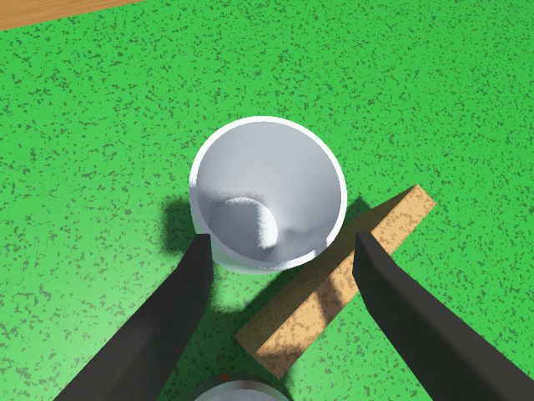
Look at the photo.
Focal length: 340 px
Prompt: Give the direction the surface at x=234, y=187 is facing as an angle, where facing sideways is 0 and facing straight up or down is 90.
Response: 9°

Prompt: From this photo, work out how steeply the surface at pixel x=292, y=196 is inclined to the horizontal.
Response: 84°

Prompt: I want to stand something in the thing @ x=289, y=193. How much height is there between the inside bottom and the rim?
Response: 100 millimetres

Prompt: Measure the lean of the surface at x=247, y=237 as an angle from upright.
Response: 90°

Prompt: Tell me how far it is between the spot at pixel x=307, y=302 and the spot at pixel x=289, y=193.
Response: 86 millimetres

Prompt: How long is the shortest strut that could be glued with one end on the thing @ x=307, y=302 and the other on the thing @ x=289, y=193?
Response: 13 millimetres

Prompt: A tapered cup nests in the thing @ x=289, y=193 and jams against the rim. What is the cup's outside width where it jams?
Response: 71 millimetres

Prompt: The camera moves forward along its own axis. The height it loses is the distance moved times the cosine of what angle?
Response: 21°

